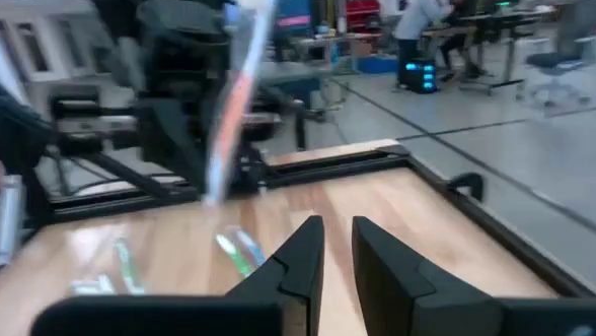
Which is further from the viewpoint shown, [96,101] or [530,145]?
[530,145]

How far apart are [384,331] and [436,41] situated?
17.408 feet

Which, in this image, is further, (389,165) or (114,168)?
(389,165)

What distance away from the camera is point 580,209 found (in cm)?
187.3

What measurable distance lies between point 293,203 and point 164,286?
25.5 cm

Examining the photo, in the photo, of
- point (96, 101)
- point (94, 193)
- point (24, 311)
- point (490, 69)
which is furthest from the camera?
point (490, 69)

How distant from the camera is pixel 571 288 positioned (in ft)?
1.14

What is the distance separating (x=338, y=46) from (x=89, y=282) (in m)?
5.93

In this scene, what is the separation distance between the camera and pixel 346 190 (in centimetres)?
63.1

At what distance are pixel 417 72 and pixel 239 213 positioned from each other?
4.58 m

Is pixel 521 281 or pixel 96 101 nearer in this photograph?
pixel 96 101

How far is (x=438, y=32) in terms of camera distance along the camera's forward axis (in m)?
4.41

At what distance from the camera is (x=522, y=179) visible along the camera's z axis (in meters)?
2.25

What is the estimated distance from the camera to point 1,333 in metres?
0.39

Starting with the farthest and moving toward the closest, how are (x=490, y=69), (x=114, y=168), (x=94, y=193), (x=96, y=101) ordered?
(x=490, y=69) > (x=94, y=193) > (x=114, y=168) > (x=96, y=101)

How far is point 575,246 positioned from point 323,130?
7.890 feet

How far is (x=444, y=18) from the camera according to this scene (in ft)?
14.09

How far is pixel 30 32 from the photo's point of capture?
13.291 ft

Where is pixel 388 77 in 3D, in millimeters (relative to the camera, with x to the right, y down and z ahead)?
(1574, -1564, 5674)

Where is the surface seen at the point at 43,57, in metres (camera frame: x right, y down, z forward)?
(-3.174, -1.376, 4.161)

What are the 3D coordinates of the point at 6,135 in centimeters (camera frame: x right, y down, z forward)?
(-48.0, -5.3, 55.0)

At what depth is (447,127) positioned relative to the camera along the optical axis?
3.31 meters

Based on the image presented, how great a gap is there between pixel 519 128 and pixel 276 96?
139.26 inches
